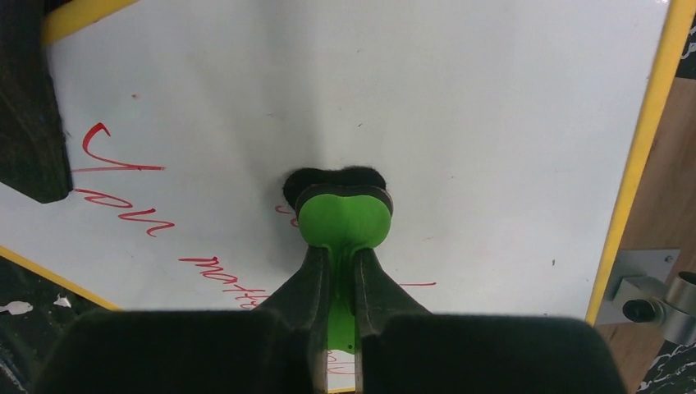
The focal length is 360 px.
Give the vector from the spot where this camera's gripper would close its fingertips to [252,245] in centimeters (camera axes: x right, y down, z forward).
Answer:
(-3.7, 0.4, 1.8)

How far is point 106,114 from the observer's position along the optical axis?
0.114m

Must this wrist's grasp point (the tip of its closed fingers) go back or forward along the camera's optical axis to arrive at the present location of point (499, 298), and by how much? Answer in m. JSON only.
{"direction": "forward", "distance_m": 0.054}

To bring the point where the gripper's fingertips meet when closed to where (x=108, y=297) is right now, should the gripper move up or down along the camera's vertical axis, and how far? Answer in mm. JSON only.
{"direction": "down", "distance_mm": 38}

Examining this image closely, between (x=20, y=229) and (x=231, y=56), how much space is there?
13.6 cm

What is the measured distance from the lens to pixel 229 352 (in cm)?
3.2

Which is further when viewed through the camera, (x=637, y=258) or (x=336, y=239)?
(x=637, y=258)

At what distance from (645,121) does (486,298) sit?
0.120 metres

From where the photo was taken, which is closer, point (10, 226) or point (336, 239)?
point (336, 239)

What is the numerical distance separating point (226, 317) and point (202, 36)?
8.9 cm

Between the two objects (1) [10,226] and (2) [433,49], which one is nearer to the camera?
(2) [433,49]

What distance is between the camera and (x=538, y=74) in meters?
0.110

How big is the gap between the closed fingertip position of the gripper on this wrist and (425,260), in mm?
55

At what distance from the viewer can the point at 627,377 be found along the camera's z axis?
1.550 ft

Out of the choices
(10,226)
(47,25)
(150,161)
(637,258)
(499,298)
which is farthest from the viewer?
(637,258)

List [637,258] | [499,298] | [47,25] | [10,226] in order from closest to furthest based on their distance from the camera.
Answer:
[47,25], [10,226], [499,298], [637,258]

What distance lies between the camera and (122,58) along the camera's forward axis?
0.101m

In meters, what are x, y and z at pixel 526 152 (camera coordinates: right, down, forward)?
(0.065, -0.018, 0.130)

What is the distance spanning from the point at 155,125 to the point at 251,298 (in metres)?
0.119

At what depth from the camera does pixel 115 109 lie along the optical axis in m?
0.113

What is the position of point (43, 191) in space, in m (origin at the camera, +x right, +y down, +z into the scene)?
(-0.115, -0.003, 0.132)

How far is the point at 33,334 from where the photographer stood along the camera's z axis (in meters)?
0.280

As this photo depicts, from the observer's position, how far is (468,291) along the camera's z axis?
0.647ft

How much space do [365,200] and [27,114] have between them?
0.347 ft

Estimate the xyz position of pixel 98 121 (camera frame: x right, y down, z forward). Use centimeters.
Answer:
(-8.3, -2.6, 11.7)

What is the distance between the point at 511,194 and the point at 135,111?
0.142 m

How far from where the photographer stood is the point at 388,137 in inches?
4.88
